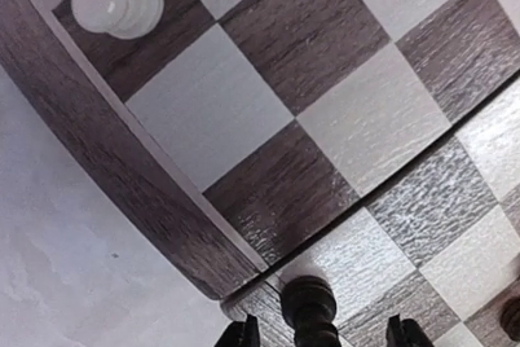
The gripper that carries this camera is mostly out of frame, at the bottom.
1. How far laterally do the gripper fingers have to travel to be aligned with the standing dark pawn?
Left 0.3 cm
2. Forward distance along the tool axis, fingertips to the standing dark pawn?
1.1 cm
